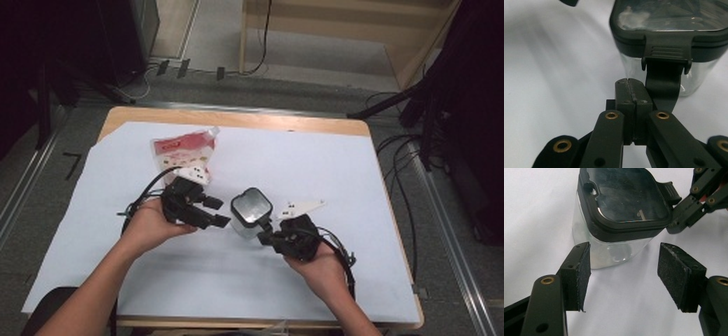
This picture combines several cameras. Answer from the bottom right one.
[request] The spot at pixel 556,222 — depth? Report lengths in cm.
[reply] 19.2
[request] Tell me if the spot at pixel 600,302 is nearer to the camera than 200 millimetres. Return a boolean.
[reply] True
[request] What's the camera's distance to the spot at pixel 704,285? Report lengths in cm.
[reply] 7.2
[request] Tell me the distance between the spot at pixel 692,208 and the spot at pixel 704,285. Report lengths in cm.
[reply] 10.8
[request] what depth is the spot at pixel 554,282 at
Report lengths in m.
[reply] 0.068
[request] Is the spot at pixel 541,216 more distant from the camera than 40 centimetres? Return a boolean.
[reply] False
